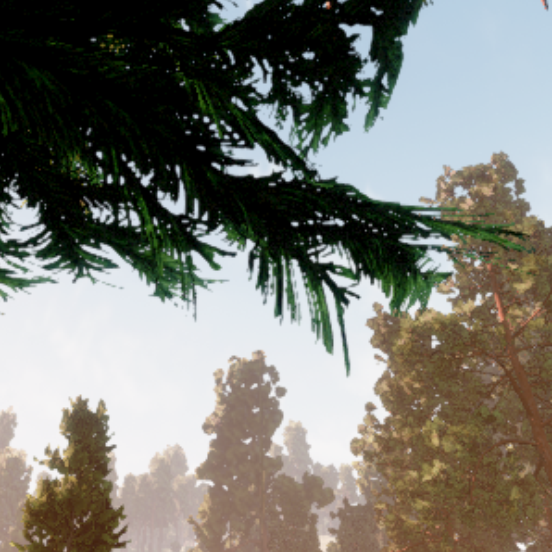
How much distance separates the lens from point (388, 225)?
2.45 meters

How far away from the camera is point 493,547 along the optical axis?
6287 cm

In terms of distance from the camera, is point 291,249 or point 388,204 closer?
point 388,204

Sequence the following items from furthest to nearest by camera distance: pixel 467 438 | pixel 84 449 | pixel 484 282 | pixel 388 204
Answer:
1. pixel 484 282
2. pixel 467 438
3. pixel 84 449
4. pixel 388 204

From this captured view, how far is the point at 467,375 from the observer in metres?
61.6

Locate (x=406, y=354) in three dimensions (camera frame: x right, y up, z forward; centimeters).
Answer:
(1087, -655, 5378)

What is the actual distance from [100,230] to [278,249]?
0.82m

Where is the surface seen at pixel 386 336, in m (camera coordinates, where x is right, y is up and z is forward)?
(10.77, -5.85, 63.02)

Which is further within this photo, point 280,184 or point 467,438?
point 467,438

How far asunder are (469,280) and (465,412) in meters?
13.6

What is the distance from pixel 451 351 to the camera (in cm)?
5313

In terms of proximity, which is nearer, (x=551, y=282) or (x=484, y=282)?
(x=551, y=282)

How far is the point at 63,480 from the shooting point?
2741 cm

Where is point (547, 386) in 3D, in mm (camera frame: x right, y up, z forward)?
(23139, -9305, 56218)

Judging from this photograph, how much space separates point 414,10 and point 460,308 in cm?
5865

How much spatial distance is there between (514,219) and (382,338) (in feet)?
55.6

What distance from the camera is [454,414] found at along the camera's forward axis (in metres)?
57.7

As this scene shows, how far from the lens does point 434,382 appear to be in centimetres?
5473

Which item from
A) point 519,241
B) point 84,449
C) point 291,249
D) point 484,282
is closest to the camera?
point 291,249

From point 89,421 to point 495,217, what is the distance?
156ft

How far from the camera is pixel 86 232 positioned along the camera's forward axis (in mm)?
2600

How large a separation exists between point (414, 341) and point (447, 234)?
184 ft

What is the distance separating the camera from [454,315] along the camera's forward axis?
53807 millimetres
